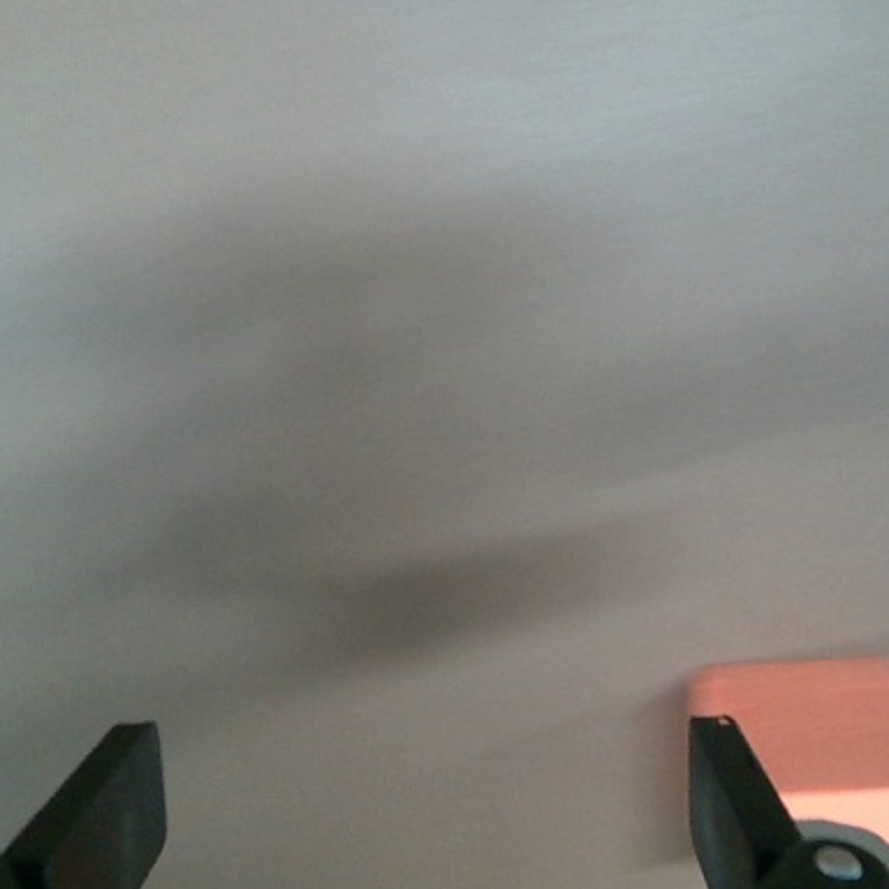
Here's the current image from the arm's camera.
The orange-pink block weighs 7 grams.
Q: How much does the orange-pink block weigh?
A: 7 grams
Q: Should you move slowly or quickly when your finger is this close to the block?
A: Slowly
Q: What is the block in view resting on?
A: A plain grey surface
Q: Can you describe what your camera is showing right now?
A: Two black gripper fingers reach in from the bottom corners over a plain grey surface, with an orange-pink block partly in view at the lower right.
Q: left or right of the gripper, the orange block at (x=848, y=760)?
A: Right
